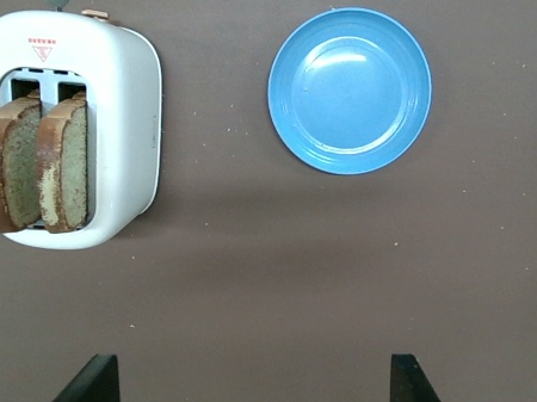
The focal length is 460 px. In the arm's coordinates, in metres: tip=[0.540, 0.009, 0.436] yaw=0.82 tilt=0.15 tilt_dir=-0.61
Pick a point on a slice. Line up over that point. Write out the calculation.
Slice: pixel (62, 130)
Where the gripper would land: (270, 156)
Error right in the picture ≈ -0.158 m
Error up in the picture ≈ 0.061 m
Picture right, in the arm's axes = (cos(yaw), sin(yaw)) = (cos(0.82), sin(0.82)) = (0.682, 0.731)
Picture up, in the arm's axes = (-sin(yaw), cos(yaw)) = (-0.731, 0.682)
Move = error right * picture right + error up * picture up = -0.158 * (0.682, 0.731) + 0.061 * (-0.731, 0.682) = (-0.152, -0.074) m
Goal = tip + move = (0.540, 0.009) + (-0.152, -0.074) = (0.388, -0.065) m
Distance to move = sqrt((-0.152)^2 + (-0.074)^2) = 0.169 m
Lined up before moving (within 0.02 m)? 0.169 >= 0.02, so no
